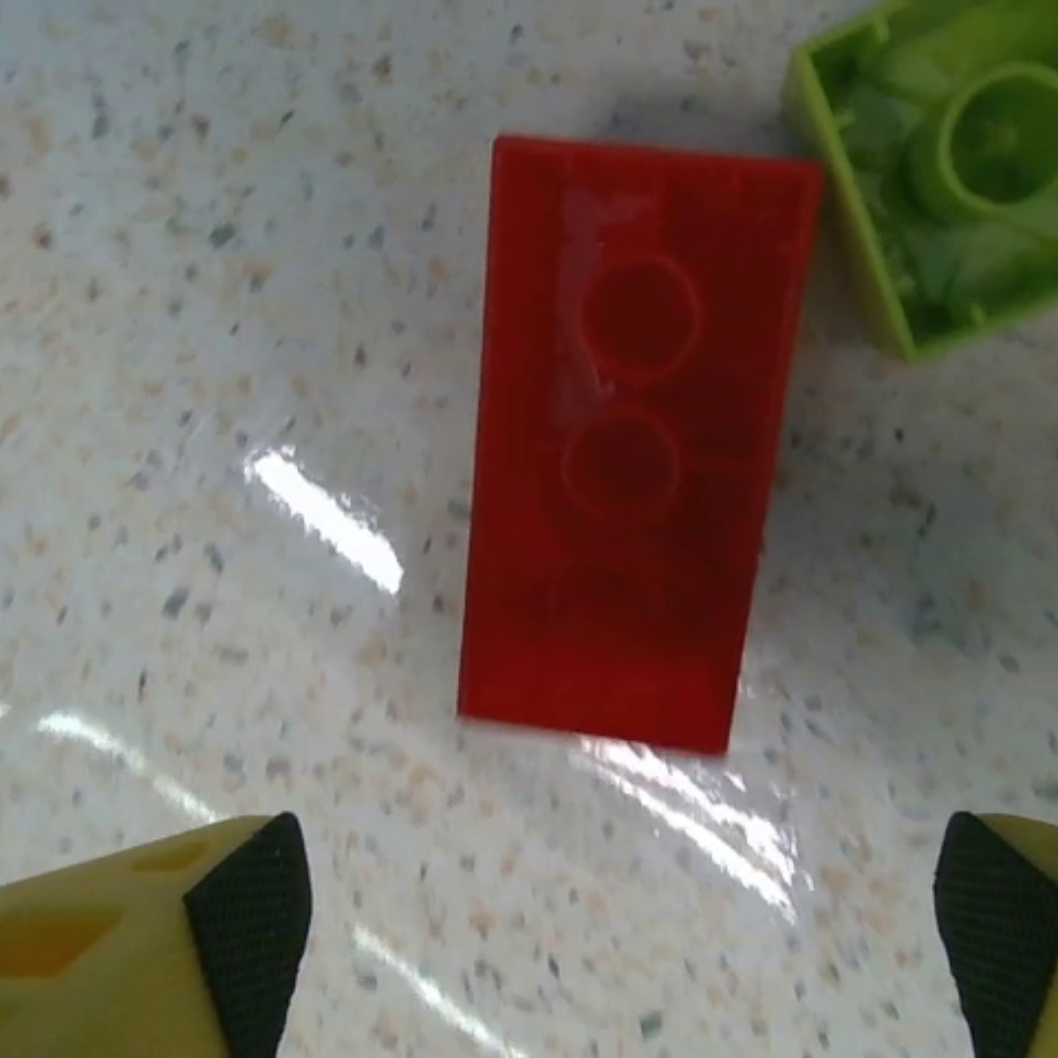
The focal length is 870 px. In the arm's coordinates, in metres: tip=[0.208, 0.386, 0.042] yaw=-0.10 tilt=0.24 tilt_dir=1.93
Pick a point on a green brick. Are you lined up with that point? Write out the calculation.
Green brick: pixel (1026, 153)
Going straight down, the gripper lands at: (644, 723)
Error right in the image ≈ 0.039 m
Error up in the image ≈ 0.072 m
Image right, in the arm's axes = (cos(yaw), sin(yaw)) = (cos(-0.10), sin(-0.10)) = (0.995, -0.100)
Image up, in the arm's axes = (-sin(yaw), cos(yaw)) = (0.100, 0.995)
Move = error right × image right + error up × image up = 0.039 × (0.995, -0.100) + 0.072 × (0.100, 0.995) = (0.046, 0.068) m
Target = tip + move = (0.208, 0.386) + (0.046, 0.068) = (0.254, 0.454) m
Length of the move = √(0.046² + 0.068²) = 0.082 m
Lined up (within 0.02 m)? 0.082 ≥ 0.02, so no
